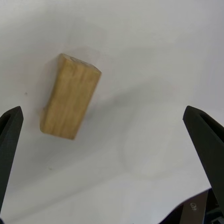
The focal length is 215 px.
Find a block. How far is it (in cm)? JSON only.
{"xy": [70, 96], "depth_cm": 15.9}
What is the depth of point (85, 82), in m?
0.156
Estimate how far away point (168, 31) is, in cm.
18.6
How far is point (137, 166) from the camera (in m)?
0.247
